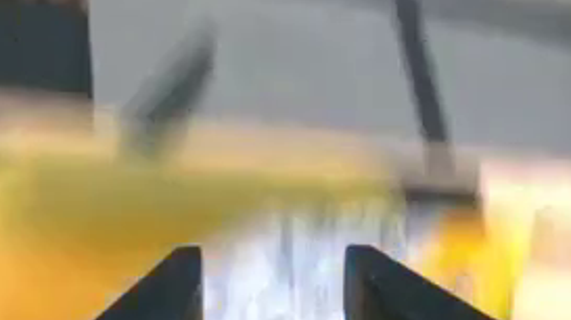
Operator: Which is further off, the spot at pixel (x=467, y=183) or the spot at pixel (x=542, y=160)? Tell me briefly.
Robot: the spot at pixel (x=542, y=160)
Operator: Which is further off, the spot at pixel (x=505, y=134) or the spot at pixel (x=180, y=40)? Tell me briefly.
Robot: the spot at pixel (x=505, y=134)
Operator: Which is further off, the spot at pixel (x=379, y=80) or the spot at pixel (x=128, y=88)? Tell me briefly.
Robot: the spot at pixel (x=379, y=80)
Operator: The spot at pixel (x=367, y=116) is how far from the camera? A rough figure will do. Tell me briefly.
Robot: Estimated at 5 feet.
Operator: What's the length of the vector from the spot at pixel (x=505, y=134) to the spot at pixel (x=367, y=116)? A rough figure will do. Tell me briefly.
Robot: Roughly 1 foot in a straight line.
